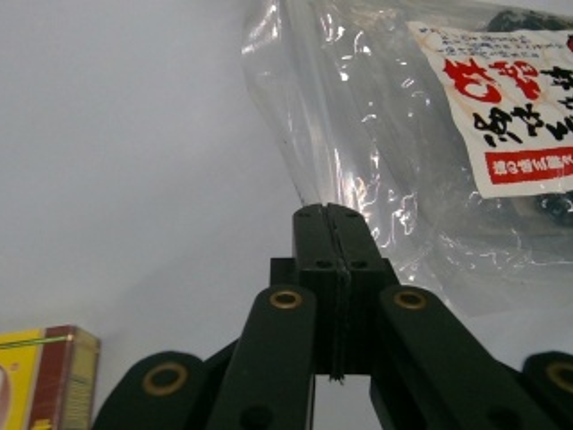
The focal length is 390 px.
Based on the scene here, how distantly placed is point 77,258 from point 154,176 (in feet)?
0.180

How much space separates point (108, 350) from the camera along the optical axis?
0.525 ft

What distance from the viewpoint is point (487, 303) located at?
165mm

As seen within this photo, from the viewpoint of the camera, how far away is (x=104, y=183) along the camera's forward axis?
0.666 ft

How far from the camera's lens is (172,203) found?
195 mm

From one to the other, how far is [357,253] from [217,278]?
100mm

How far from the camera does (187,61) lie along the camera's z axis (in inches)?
9.79

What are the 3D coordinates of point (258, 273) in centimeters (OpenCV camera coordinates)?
(-1.3, 2.6, 17.5)

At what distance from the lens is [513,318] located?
161 mm

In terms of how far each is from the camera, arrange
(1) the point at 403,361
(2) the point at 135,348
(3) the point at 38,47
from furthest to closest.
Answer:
(3) the point at 38,47 > (2) the point at 135,348 > (1) the point at 403,361

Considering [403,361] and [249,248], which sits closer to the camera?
[403,361]

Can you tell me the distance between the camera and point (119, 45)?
0.260 m

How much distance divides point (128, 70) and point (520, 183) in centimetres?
23.0

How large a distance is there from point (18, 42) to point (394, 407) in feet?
1.060

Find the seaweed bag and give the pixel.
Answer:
(477, 135)

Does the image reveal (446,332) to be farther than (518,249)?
No

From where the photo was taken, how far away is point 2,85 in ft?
0.801

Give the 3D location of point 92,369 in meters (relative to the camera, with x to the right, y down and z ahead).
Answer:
(-0.078, 0.062, 0.154)
